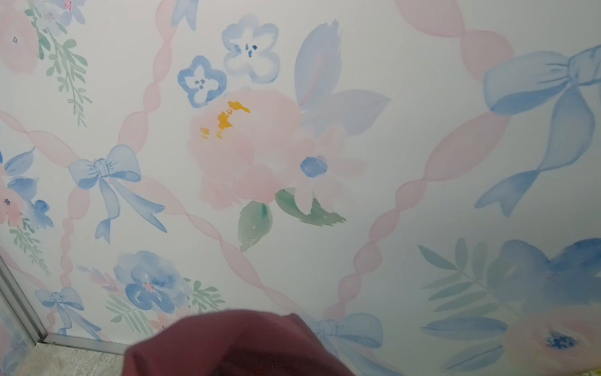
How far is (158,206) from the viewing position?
532 mm

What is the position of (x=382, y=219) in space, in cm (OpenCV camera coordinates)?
(8.8, 3.3, 48.8)

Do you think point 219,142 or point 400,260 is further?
point 400,260

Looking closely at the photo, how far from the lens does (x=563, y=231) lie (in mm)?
466

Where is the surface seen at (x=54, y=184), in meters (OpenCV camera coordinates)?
(-0.423, -0.001, 0.541)

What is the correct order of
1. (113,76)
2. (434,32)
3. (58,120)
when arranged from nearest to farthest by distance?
(434,32) → (113,76) → (58,120)

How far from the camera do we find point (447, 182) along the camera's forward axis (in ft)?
1.489

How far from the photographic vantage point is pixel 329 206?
490 millimetres

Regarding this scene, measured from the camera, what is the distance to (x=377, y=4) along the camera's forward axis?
367 millimetres

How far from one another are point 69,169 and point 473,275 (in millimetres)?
575

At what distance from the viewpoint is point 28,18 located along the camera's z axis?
39.8 centimetres

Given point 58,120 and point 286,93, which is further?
point 58,120

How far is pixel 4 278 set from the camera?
67.7 centimetres

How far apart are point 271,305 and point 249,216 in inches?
6.11

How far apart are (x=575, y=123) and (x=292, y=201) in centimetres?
27.1

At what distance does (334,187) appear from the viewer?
18.69 inches

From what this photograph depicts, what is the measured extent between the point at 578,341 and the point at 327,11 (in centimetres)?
44.4

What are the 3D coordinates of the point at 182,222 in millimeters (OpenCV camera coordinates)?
(-181, 51, 539)

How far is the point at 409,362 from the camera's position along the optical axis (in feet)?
1.962

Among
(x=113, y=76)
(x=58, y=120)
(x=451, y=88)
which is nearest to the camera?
(x=451, y=88)

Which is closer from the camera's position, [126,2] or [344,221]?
[126,2]

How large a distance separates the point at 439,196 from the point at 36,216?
0.649m

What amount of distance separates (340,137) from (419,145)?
0.258 feet
